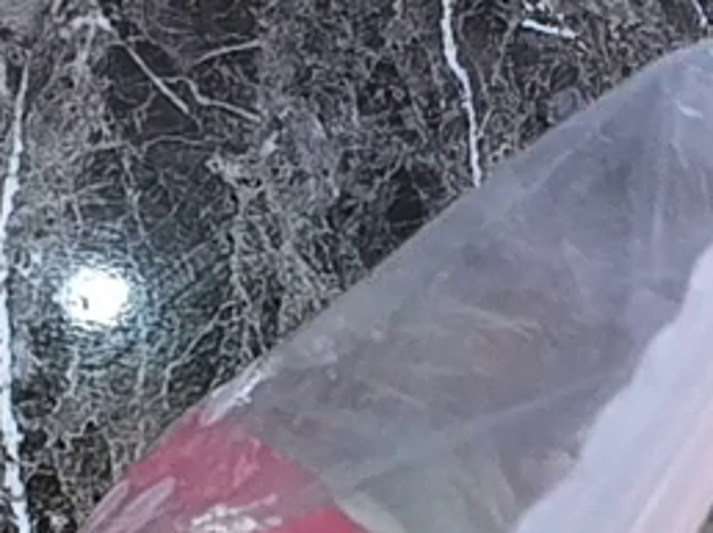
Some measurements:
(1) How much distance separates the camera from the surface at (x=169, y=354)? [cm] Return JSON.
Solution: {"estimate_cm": 37.7}
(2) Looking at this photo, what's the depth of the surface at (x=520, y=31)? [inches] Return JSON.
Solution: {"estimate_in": 21.2}
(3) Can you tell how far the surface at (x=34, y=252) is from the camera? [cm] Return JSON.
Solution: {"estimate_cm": 37.0}
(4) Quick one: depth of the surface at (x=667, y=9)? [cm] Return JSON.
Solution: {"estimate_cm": 61.5}
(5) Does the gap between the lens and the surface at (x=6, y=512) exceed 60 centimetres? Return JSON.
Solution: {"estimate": false}
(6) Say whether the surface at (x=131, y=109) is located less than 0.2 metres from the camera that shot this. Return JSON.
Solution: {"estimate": false}
